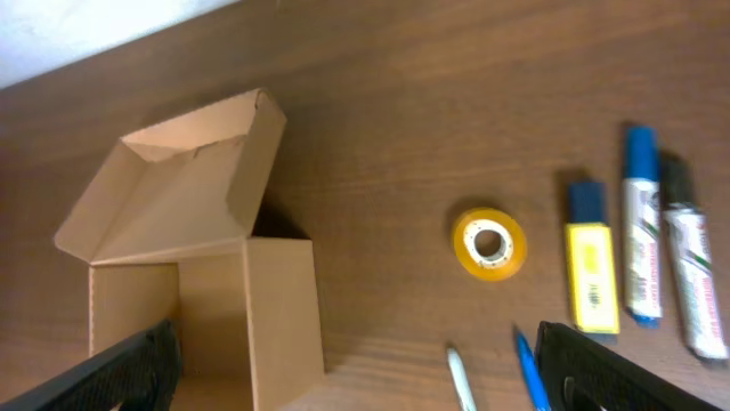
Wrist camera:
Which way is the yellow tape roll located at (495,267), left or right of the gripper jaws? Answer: Right, no doubt.
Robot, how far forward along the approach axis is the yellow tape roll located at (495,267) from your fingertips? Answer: Estimated 170 mm.
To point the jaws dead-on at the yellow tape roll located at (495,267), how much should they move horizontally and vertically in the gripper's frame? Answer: Go 103 mm right and 93 mm down.
